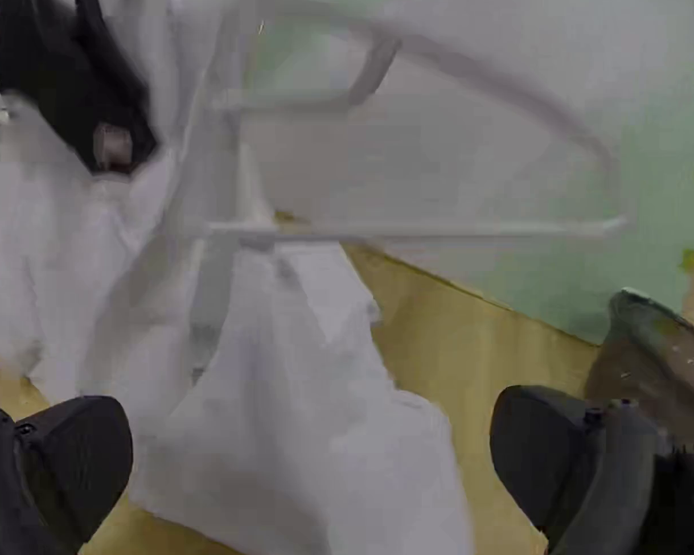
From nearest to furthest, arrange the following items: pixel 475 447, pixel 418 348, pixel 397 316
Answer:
1. pixel 475 447
2. pixel 418 348
3. pixel 397 316

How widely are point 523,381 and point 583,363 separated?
20.1cm

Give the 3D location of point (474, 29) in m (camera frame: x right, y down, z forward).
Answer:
(0.273, -0.480, 0.488)

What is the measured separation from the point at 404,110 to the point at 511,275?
1.275 ft

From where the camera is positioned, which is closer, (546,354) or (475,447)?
(475,447)

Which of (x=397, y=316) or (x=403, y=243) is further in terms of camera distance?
(x=403, y=243)

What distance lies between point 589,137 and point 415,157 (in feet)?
1.188

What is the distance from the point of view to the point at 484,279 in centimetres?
61.4

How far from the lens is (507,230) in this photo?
0.574 m

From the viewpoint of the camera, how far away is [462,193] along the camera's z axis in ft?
1.931

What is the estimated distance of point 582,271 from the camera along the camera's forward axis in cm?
54.2

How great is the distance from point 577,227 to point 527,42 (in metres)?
0.376

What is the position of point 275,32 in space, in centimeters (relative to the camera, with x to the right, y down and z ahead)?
(-15.8, -57.9, 60.5)

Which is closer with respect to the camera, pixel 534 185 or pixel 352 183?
pixel 534 185

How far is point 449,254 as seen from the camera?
625 mm

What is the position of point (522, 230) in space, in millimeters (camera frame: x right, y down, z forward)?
(339, -81, 565)

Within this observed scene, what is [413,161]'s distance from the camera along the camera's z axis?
0.602 metres

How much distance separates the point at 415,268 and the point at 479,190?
0.201 metres

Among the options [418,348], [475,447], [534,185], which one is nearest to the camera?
[475,447]

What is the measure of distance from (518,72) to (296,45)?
19.27 inches

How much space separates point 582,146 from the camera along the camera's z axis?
1.592 feet

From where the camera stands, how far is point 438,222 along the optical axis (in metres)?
0.618

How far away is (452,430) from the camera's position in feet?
1.034
